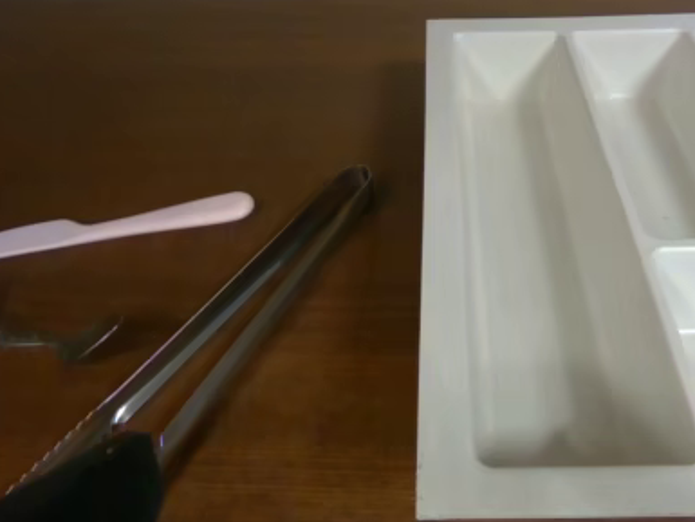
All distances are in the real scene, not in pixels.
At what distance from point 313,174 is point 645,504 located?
0.873 ft

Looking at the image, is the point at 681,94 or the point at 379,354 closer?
the point at 379,354

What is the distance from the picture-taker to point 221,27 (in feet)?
1.742

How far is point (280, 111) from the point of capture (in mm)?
427

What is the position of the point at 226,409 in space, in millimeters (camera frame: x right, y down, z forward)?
(-51, 64, 265)

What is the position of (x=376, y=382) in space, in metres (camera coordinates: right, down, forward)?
(0.014, 0.054, 0.262)

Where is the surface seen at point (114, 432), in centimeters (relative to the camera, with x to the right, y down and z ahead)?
(-9.5, 7.1, 26.3)

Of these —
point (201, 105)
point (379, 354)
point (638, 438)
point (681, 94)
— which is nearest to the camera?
point (638, 438)

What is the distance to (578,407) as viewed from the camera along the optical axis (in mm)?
239

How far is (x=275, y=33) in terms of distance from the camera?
1.692 ft

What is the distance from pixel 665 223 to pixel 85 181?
1.153ft

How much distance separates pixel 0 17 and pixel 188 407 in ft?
1.640

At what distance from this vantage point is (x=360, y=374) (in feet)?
0.872

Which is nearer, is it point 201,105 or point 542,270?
point 542,270

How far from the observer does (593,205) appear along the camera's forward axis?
283mm

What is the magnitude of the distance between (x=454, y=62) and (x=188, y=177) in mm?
180

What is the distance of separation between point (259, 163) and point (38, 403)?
181 mm

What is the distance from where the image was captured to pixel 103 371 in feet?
0.946

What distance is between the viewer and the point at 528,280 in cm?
29.1

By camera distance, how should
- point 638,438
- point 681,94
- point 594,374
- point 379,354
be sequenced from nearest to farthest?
point 638,438 < point 594,374 < point 379,354 < point 681,94

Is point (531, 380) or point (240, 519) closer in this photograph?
point (240, 519)

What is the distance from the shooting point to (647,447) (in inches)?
8.34

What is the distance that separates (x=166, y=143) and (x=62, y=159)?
6.6 centimetres
